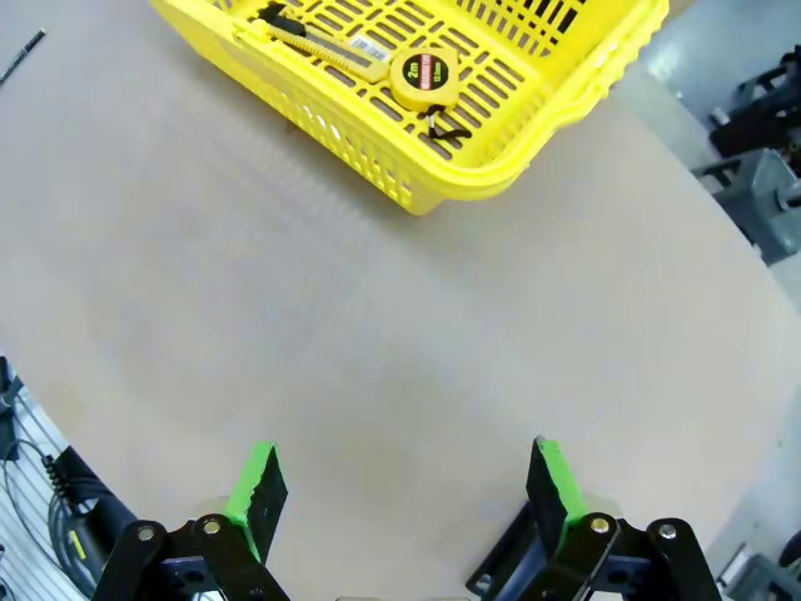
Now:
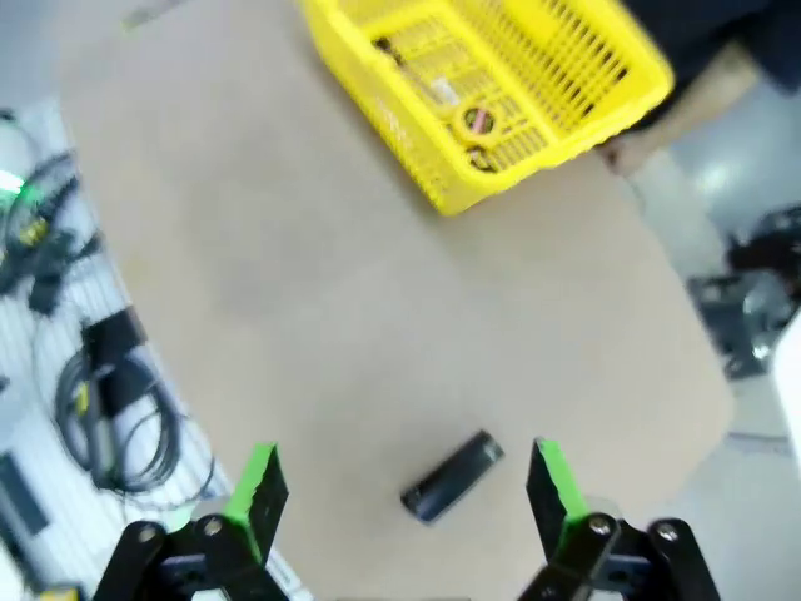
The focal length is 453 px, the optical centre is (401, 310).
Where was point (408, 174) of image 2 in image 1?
[352, 168]
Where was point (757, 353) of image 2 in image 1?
[782, 239]
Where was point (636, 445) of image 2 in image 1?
[721, 422]
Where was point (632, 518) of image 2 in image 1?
[730, 501]
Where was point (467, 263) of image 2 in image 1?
[467, 270]
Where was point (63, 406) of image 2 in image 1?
[65, 551]
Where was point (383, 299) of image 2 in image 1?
[371, 356]
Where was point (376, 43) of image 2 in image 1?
[258, 13]
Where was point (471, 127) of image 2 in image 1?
[417, 81]
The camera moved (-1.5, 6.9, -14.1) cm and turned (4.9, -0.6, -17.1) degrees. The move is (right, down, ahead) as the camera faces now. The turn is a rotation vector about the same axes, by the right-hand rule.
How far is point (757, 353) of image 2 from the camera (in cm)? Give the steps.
Same point in image 1: (782, 239)
Lens distortion: too large to triangulate
Estimated depth ≈ 106.4 cm
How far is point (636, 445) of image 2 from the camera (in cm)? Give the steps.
Same point in image 1: (721, 422)
Lens distortion: too large to triangulate
Estimated depth ≈ 49.2 cm
